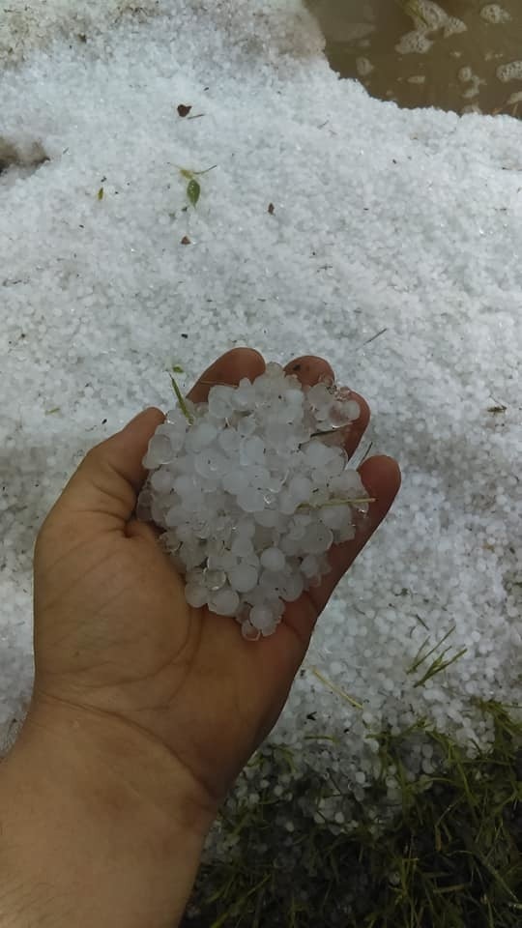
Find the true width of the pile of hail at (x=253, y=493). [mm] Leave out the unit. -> 85
